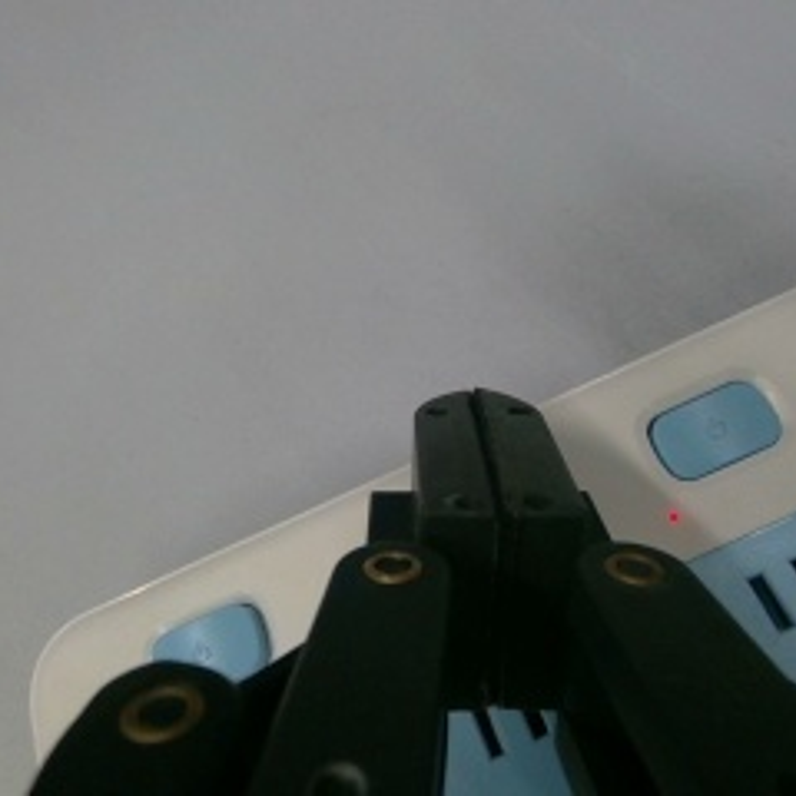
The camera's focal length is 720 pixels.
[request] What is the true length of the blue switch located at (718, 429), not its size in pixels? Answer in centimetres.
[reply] It's 1.8cm long.
